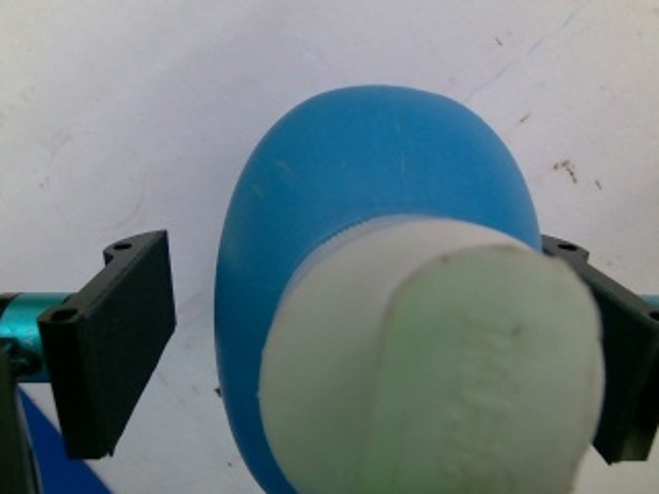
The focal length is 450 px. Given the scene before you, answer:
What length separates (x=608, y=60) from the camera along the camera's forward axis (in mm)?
228

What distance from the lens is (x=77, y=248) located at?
222 millimetres

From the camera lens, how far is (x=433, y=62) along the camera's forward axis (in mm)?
222

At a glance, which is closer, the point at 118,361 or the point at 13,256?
the point at 118,361

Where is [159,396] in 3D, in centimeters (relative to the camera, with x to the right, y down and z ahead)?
(-9.2, 8.1, 23.5)

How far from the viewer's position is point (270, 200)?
8.3cm

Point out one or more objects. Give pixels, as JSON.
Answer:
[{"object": "white cap", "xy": [437, 361]}]

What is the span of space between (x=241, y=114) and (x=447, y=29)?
10.8 centimetres

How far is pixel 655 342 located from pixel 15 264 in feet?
0.853

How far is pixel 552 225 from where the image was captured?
23.7 cm

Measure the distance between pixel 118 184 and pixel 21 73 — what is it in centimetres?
7.1

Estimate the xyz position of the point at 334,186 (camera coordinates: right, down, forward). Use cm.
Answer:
(0.1, -1.1, 8.2)

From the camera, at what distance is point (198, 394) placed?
23.7cm

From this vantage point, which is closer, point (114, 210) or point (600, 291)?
point (600, 291)

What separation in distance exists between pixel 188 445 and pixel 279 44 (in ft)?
0.709

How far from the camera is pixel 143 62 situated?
21.2cm

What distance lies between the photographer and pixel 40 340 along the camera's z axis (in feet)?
0.241
